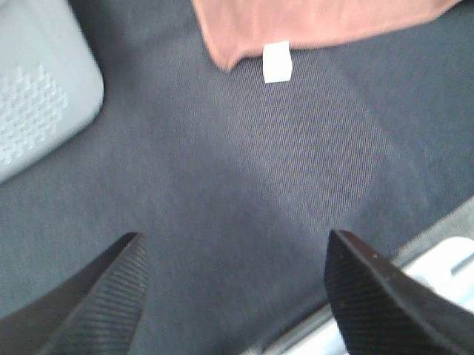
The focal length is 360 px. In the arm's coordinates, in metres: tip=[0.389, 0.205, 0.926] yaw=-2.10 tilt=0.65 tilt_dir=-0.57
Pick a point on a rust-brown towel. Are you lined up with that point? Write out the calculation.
Rust-brown towel: at (238, 27)
Going straight down, the gripper lands at: (222, 264)
Error right in the image ≈ 0.011 m
Error up in the image ≈ 0.232 m
Image right, in the arm's axes = (cos(yaw), sin(yaw)) = (cos(-2.10), sin(-2.10)) = (-0.505, -0.863)
Image up, in the arm's axes = (-sin(yaw), cos(yaw)) = (0.863, -0.505)
Move = error right × image right + error up × image up = 0.011 × (-0.505, -0.863) + 0.232 × (0.863, -0.505) = (0.195, -0.127) m
Goal = tip + move = (0.389, 0.205) + (0.195, -0.127) = (0.584, 0.078) m
Length of the move = √(0.195² + (-0.127)²) = 0.233 m
Lined up (within 0.02 m)? 0.233 ≥ 0.02, so no
